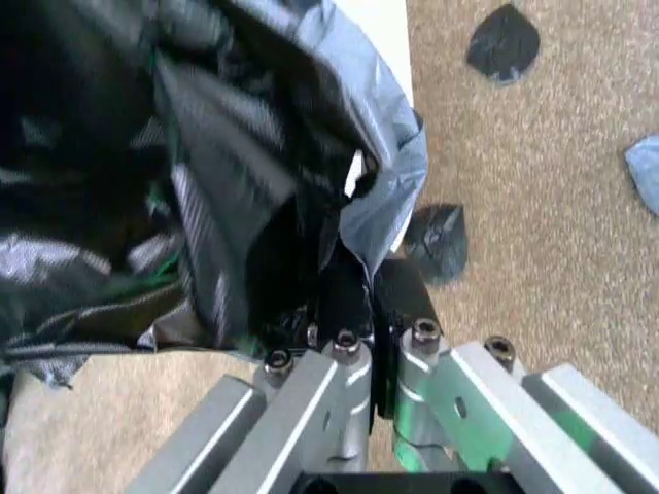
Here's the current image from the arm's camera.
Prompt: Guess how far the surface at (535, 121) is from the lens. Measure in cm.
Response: Close to 31.7 cm.

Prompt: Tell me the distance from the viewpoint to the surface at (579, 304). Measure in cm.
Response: Depth: 27.8 cm.

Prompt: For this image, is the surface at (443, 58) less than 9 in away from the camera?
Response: No.

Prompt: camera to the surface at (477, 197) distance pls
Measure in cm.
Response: 32.5 cm or so.

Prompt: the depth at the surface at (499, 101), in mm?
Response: Roughly 332 mm.

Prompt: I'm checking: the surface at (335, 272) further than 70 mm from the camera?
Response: Yes.

